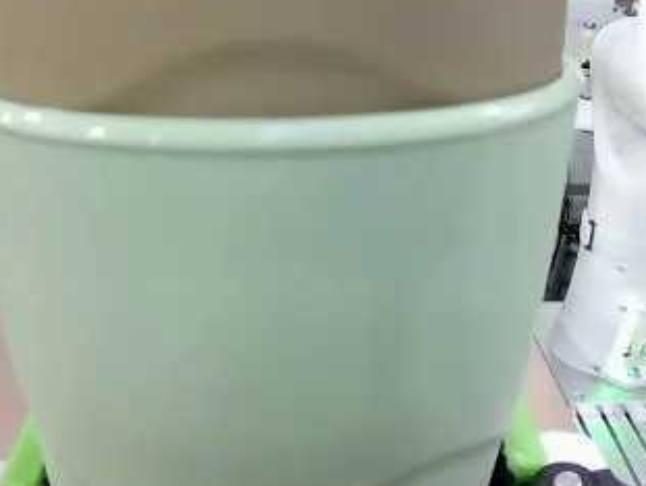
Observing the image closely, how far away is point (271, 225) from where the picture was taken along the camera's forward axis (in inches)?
2.48

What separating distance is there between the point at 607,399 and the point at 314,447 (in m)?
0.827

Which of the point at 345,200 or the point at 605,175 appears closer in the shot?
the point at 345,200

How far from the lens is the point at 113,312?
0.069 m

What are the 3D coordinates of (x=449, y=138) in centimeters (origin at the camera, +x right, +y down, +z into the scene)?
(1.1, -0.9, 6.3)

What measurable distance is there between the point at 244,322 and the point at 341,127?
0.020m

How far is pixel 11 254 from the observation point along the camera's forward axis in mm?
73

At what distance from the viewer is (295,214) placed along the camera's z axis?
63mm

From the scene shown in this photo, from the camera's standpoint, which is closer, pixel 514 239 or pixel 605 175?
pixel 514 239

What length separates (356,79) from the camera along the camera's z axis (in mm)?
61

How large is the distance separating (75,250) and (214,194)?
0.051 ft

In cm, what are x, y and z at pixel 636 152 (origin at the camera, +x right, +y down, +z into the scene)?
(34.4, -8.9, 77.1)

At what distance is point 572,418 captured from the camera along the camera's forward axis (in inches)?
21.55

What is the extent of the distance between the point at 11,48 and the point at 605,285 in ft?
2.788

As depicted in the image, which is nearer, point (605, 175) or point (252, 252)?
point (252, 252)

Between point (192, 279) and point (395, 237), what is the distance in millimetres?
18

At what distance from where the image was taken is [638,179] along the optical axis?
779mm

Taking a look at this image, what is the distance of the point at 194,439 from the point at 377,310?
0.023m

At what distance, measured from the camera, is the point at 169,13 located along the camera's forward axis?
0.058 meters

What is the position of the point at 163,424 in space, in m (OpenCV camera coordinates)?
(-0.016, 0.019, 0.074)

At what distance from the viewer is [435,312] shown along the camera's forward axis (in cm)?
7.2
